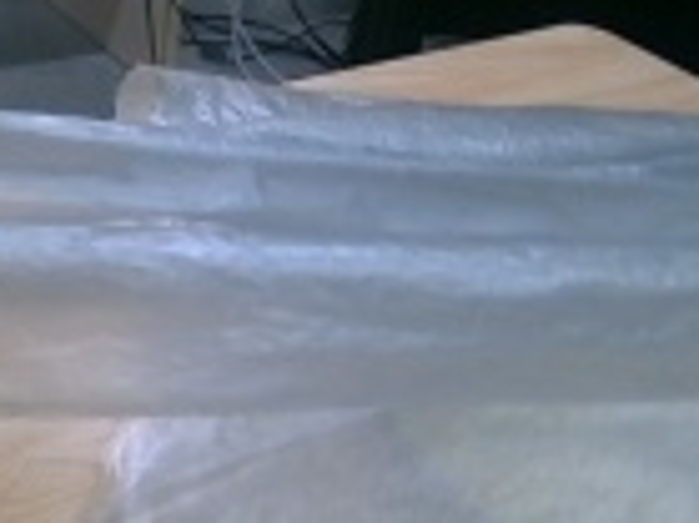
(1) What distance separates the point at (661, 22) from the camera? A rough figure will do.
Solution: 1.36 m
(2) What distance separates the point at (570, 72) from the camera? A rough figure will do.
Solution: 0.66 m
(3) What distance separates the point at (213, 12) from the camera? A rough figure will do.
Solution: 1.97 m
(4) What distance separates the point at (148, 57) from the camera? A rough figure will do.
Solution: 1.78 m
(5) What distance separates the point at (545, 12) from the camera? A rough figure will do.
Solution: 1.51 m
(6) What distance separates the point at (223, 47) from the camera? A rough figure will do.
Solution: 1.89 m
